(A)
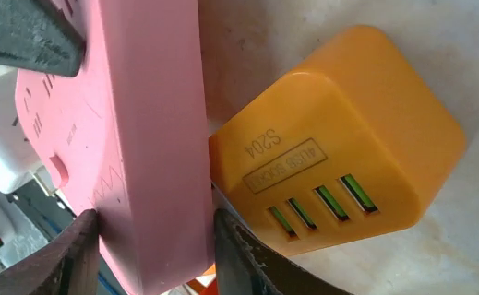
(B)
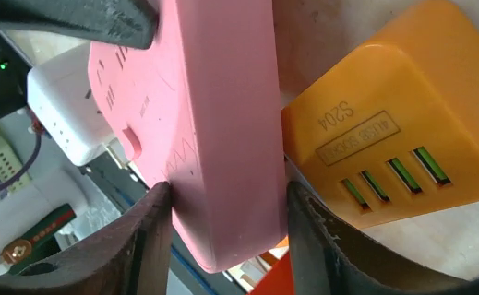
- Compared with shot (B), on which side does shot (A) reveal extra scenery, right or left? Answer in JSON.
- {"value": "right"}
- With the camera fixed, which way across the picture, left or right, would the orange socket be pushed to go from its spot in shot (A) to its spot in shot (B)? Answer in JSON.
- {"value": "right"}
